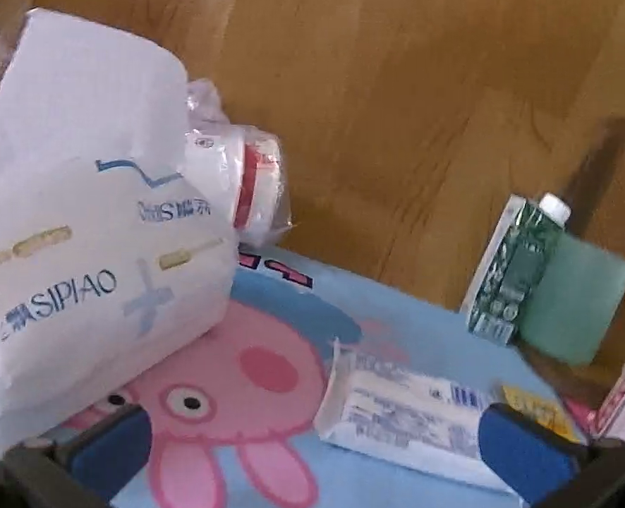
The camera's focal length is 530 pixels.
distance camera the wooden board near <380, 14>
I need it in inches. Approx. 16.7 in
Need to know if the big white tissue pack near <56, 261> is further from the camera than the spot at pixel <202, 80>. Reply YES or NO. NO
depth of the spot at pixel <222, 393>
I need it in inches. Approx. 8.9 in
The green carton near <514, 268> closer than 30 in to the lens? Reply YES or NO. YES
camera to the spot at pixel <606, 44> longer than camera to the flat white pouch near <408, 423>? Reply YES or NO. YES
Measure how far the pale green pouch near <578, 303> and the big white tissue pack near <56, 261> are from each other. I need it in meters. Approx. 0.402 m
